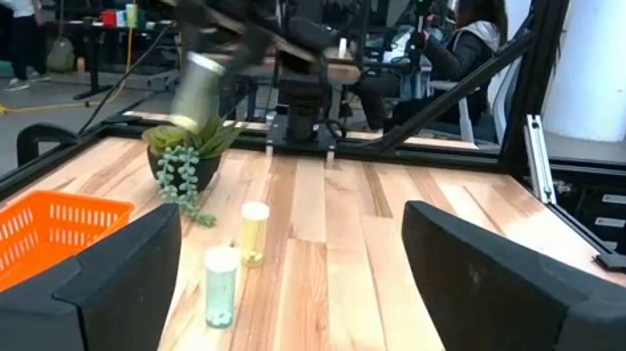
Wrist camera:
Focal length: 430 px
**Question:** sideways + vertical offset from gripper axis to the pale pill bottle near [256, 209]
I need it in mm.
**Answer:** 12 mm left and 146 mm down

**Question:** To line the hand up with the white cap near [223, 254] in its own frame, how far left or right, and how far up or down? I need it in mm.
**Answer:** 38 mm left and 140 mm down

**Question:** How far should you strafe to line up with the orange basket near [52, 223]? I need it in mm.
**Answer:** 218 mm left

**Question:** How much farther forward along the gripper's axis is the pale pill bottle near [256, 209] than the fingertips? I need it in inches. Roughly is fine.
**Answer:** Approximately 11 in

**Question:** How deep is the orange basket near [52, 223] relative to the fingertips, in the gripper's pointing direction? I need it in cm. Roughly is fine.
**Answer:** Approximately 28 cm

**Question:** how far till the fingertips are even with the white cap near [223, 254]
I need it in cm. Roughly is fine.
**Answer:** Approximately 19 cm

